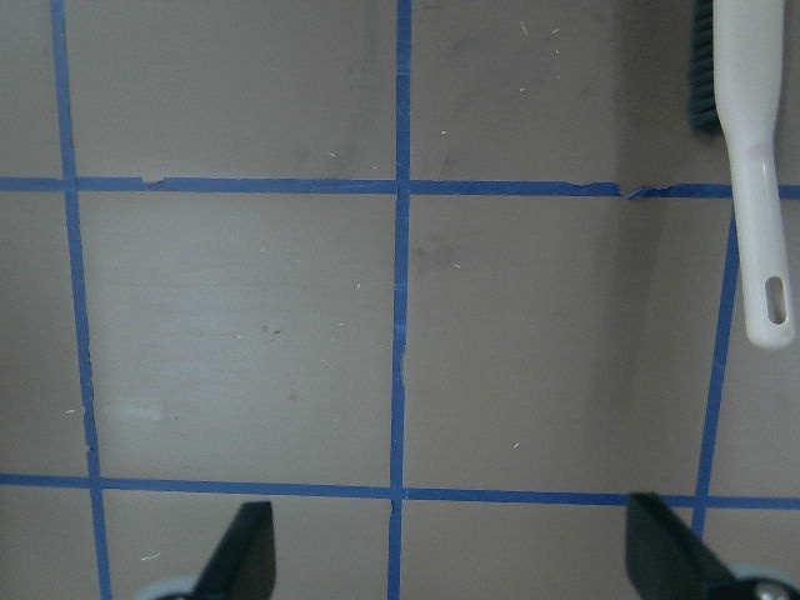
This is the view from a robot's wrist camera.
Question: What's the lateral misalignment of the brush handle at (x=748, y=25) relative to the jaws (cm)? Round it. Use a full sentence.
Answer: The side-to-side move that centers the gripper on the brush handle at (x=748, y=25) is 19 centimeters right.

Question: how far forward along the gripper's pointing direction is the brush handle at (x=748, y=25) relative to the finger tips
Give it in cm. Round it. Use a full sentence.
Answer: The along-axis distance from the fingertips to the brush handle at (x=748, y=25) works out to 20 centimeters.

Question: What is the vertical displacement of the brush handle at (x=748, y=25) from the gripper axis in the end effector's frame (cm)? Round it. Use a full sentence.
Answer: The up/down move of the end effector in its own frame that lines it up with the brush handle at (x=748, y=25) is 20 centimeters up.

